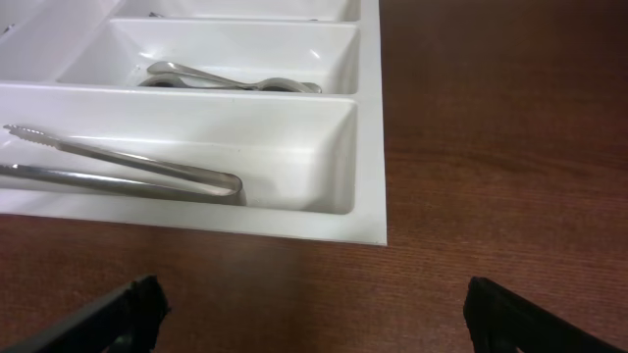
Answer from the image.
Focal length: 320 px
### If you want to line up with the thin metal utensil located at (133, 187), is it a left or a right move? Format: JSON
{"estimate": "left"}

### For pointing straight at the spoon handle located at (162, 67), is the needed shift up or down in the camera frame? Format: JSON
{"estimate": "up"}

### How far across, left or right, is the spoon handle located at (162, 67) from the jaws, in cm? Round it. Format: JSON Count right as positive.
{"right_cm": -15}

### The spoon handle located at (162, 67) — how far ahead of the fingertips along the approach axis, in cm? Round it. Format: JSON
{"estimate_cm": 26}

